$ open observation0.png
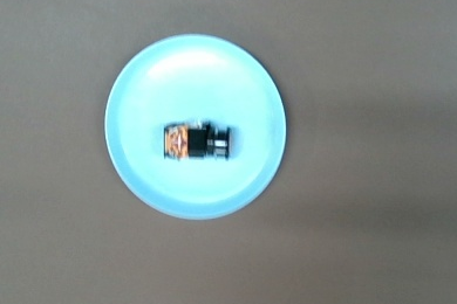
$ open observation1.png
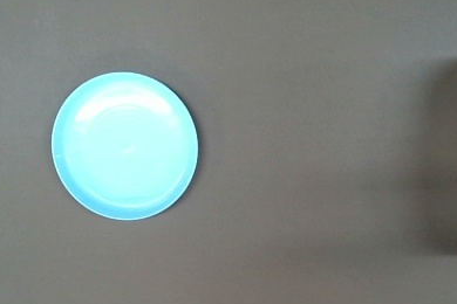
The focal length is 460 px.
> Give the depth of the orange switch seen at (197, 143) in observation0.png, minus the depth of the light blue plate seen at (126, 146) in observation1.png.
-5.1 inches
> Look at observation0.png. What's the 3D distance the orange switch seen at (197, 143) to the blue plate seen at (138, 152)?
Approx. 2.8 inches
